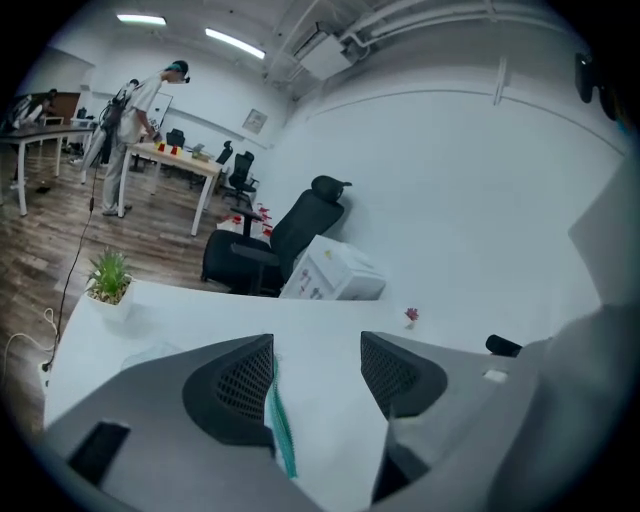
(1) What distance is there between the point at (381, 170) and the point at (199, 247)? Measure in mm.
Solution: That's roughly 1837 mm.
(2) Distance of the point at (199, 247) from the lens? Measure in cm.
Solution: Looks like 140.0 cm.
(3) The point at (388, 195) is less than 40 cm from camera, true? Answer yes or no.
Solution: No
